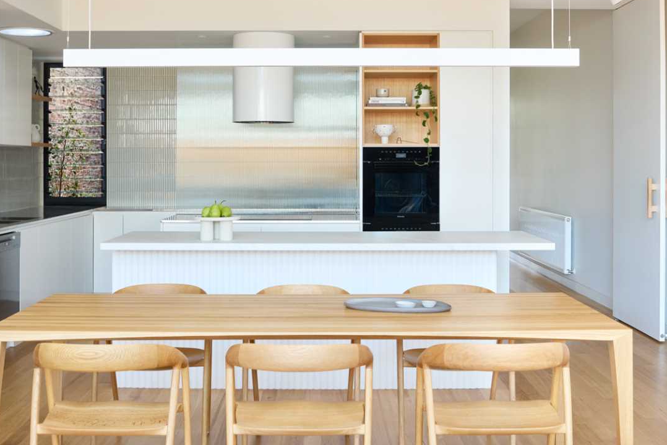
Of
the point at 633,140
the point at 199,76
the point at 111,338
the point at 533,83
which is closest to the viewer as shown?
the point at 111,338

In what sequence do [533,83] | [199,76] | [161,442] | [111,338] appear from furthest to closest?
[533,83] > [199,76] > [161,442] > [111,338]

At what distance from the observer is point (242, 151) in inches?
291

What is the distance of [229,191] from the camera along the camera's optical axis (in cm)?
739

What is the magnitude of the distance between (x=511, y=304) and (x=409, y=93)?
3.37 metres

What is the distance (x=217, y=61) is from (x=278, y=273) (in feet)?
4.94

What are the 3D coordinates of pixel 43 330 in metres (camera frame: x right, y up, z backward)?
(-1.06, -0.40, -2.93)

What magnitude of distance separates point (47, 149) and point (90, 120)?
0.50 m

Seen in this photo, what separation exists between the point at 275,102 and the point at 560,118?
11.0 ft

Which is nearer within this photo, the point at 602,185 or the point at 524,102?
the point at 602,185

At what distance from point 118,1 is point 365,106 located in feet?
6.87

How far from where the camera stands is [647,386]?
4880 mm

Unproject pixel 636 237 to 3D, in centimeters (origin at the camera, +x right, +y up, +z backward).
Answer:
(233, -11, -627)

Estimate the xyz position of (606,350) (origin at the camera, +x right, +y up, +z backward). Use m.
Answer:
(1.94, -0.91, -5.87)

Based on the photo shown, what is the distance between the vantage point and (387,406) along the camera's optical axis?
4438 millimetres

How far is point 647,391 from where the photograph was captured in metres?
4.78

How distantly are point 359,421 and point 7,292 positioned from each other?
3375mm

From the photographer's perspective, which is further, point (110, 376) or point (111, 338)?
point (110, 376)

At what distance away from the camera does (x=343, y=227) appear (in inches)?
251

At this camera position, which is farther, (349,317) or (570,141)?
(570,141)

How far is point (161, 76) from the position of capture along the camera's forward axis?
7.41 meters

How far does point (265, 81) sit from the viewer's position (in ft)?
21.5

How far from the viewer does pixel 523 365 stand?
2710 mm
